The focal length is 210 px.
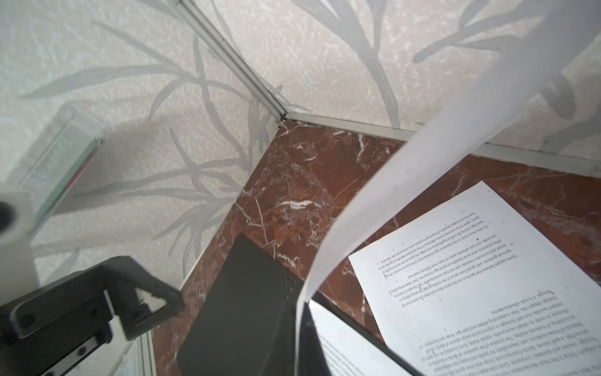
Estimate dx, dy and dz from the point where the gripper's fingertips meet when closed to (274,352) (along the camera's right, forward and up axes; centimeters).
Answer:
(-0.5, -2.9, 0.4)

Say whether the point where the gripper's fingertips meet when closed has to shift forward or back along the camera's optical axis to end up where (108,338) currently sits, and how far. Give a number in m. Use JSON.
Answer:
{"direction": "forward", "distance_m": 0.089}

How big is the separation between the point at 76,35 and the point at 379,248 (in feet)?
2.19

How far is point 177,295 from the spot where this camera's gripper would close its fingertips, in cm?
11.4

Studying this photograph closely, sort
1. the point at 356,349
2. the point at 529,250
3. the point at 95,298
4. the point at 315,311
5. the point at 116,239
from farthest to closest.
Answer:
the point at 116,239, the point at 315,311, the point at 356,349, the point at 529,250, the point at 95,298

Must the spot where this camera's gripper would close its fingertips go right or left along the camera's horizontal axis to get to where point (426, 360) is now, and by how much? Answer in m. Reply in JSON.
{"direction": "right", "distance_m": 0.158}

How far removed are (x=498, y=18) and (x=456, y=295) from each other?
274 millimetres

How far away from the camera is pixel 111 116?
1.564 feet

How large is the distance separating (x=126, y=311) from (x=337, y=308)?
0.27 meters

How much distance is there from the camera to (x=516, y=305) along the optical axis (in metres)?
0.22

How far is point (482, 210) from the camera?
272 mm

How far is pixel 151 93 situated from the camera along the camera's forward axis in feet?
1.66

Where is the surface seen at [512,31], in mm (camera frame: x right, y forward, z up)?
(206, 199, 139)

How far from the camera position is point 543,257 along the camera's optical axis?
0.739 feet

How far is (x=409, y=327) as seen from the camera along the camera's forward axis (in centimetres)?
26.8

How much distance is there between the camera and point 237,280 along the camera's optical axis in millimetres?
485

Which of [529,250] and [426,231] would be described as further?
[426,231]

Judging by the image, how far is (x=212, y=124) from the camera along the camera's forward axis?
60.5 centimetres

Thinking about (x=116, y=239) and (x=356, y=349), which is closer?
(x=356, y=349)

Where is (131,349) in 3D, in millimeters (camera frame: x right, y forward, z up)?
(-484, 637, -451)

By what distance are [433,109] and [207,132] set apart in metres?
0.54

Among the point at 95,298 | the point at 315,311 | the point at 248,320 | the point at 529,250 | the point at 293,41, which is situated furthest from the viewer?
the point at 248,320

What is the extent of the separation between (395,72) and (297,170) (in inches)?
10.85

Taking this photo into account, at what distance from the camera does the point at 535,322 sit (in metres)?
0.21

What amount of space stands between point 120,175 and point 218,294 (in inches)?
14.34

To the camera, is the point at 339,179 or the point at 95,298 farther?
the point at 339,179

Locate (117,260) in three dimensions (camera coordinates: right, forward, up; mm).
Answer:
(-154, 186, -58)
